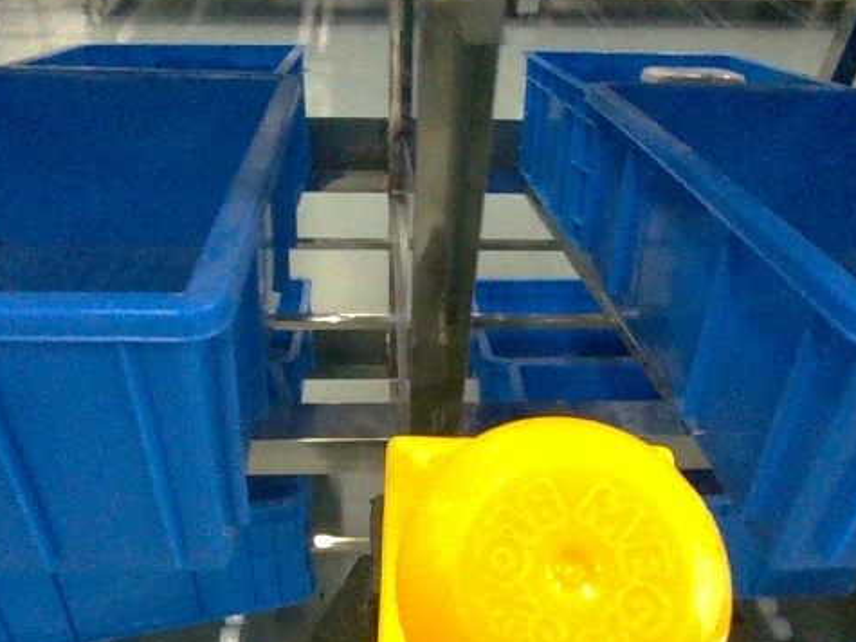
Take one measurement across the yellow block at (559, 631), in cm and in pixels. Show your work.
Real size ≈ 3.2 cm
Endpoints: (379, 622), (728, 641)
Apparent size = √((728 - 379)² + (641 - 622)²) = 350 px
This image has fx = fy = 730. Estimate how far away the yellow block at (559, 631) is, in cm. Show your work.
Depth = focal length × real size / apparent size = 730 × 3.2 / 350 = 6.7 cm
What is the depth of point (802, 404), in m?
0.371
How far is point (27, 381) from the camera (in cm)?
30.7
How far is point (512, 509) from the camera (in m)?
0.067
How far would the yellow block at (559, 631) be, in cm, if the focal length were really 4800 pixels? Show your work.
Depth = focal length × real size / apparent size = 4800 × 3.2 / 350 = 43.9 cm
